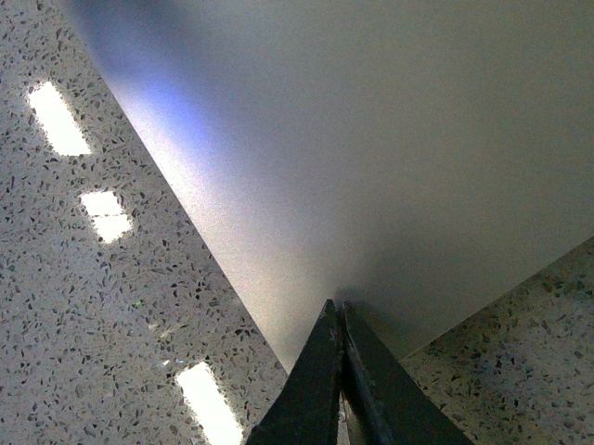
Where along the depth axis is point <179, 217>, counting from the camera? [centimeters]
13.7 cm
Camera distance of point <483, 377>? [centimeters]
11.8 cm
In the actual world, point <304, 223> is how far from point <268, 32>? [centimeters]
6.2 cm
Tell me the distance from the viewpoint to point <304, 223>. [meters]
0.111 m
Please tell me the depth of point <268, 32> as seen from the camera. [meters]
0.116 m
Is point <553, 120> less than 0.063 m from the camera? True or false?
false
